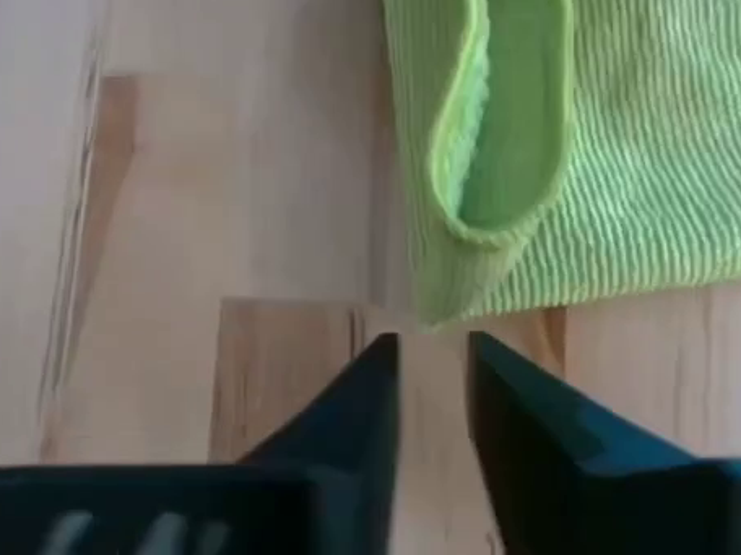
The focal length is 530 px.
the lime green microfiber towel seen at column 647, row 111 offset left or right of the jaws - 5.1cm to the right
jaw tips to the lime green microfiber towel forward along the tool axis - 3.3cm
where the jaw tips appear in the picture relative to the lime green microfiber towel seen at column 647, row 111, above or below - Below
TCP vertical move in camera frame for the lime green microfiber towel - Up
